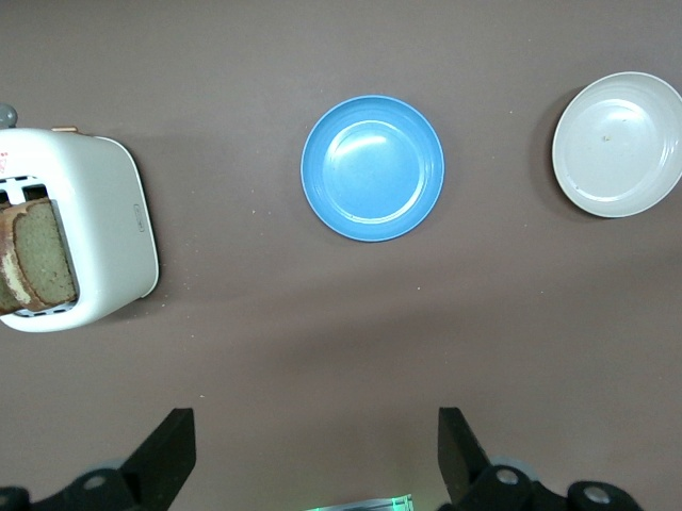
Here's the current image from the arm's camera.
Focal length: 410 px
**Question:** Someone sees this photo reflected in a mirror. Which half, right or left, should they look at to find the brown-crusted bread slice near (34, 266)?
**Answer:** right

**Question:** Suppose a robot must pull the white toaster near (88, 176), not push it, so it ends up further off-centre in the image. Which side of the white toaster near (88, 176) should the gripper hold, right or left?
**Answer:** left

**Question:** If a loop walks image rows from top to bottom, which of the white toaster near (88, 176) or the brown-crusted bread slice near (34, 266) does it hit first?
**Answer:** the white toaster

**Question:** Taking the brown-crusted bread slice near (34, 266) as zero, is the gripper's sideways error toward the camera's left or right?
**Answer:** right

